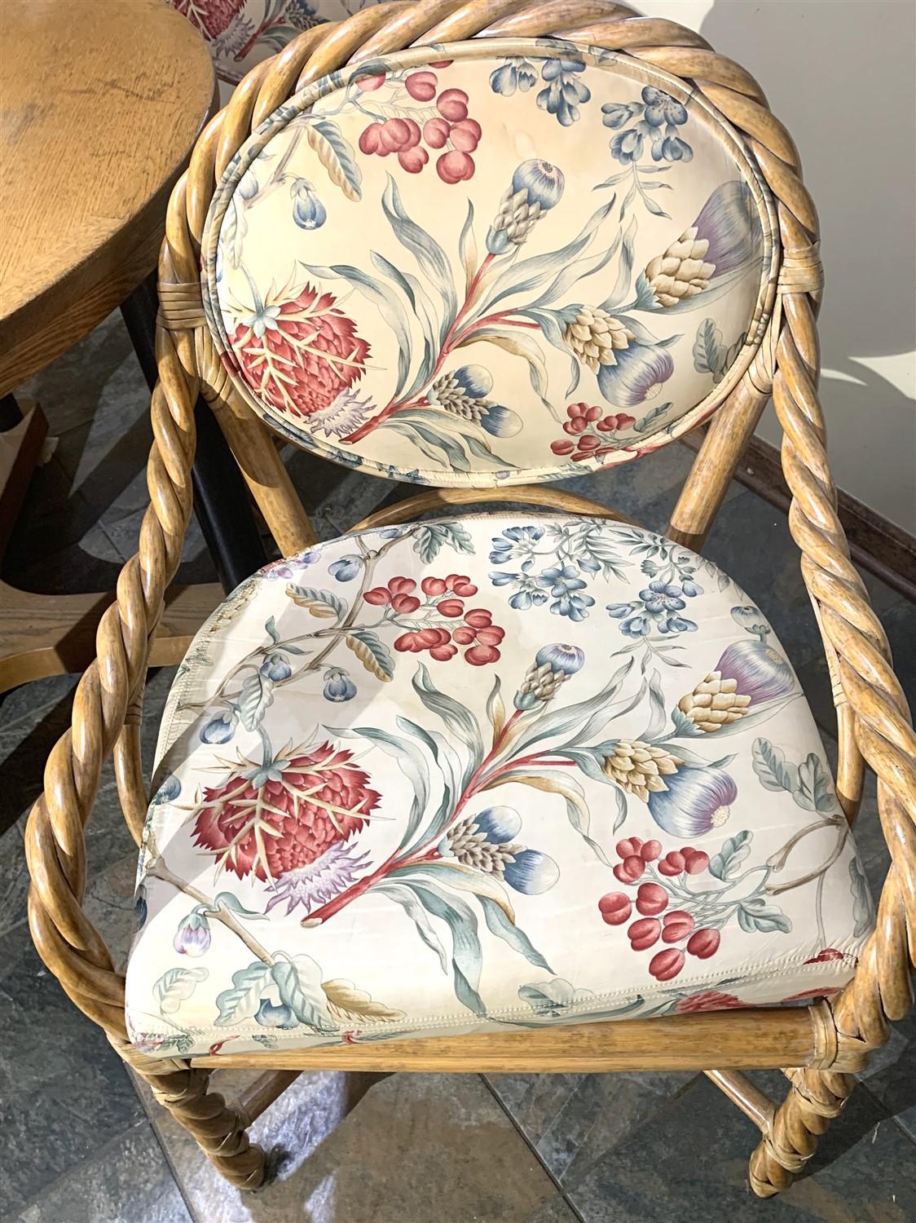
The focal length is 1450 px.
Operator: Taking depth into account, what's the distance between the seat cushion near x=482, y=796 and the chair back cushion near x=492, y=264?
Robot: It's about 0.393 meters.
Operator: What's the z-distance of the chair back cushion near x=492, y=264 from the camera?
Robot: The chair back cushion near x=492, y=264 sits about 1.078 meters away.
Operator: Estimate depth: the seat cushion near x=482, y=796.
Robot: Looks like 1.035 meters.
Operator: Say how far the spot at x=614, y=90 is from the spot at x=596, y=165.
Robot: Approximately 0.052 meters.
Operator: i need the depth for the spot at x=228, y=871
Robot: It's about 1.017 meters away.
